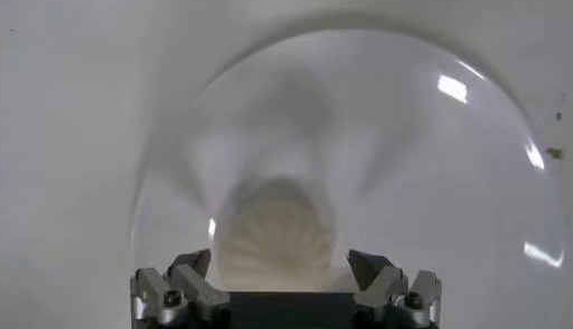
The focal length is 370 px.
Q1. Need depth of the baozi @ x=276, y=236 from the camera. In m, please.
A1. I'd say 0.270 m.

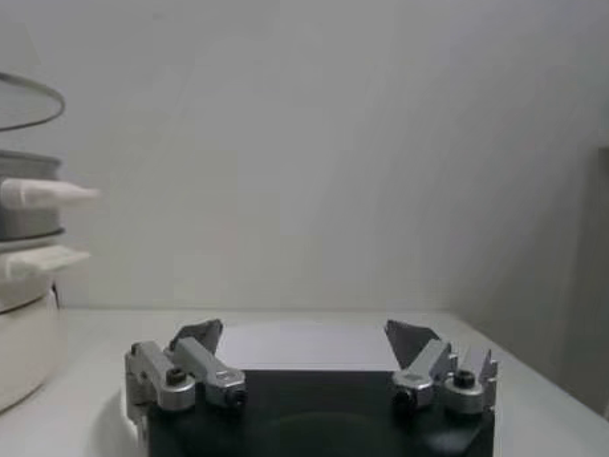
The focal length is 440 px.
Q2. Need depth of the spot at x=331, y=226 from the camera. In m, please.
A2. I'd say 0.713 m.

